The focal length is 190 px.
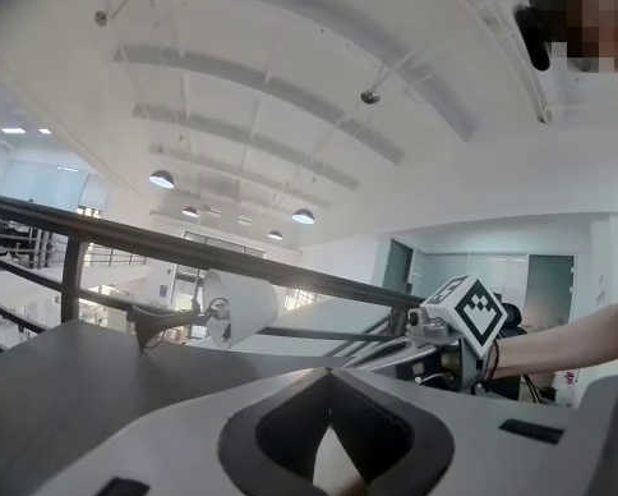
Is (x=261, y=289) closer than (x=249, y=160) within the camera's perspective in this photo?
Yes

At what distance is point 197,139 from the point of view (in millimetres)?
3772

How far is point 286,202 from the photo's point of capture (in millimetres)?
5743

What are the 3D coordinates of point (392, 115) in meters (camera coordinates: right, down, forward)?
(1.167, -1.996, 2.456)

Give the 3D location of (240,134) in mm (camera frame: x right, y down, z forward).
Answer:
(-1384, -2278, 3615)

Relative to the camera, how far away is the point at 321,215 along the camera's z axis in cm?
583.7

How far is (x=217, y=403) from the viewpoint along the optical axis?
0.058 meters

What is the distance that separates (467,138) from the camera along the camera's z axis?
208.3cm

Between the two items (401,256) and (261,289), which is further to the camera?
(401,256)

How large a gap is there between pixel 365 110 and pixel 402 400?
132.41 inches

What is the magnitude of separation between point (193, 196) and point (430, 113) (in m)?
6.122

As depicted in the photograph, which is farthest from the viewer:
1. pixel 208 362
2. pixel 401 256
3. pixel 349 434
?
pixel 401 256

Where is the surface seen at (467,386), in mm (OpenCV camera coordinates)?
(144, 123, 113)

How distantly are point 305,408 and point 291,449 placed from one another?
2.0 cm

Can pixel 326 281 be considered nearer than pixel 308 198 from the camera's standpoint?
Yes

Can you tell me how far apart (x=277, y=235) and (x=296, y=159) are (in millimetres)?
2773

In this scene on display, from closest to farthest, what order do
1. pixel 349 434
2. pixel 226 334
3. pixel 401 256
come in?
pixel 349 434
pixel 226 334
pixel 401 256

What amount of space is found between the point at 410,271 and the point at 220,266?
446.0cm

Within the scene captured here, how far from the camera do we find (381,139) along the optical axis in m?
3.041

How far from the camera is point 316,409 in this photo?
0.076m

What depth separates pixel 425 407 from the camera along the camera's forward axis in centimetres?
4.9

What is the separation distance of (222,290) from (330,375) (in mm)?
439

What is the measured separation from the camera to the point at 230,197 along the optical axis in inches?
220.05
